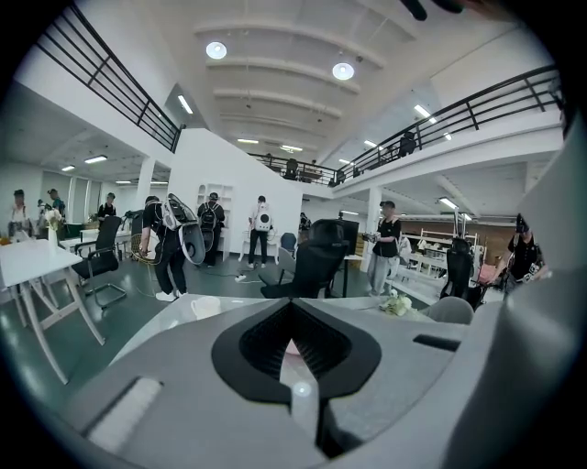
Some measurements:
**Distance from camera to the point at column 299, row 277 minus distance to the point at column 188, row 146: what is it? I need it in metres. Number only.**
-2.09

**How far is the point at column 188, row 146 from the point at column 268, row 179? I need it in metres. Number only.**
2.53

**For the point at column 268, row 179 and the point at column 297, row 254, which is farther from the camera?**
point at column 268, row 179

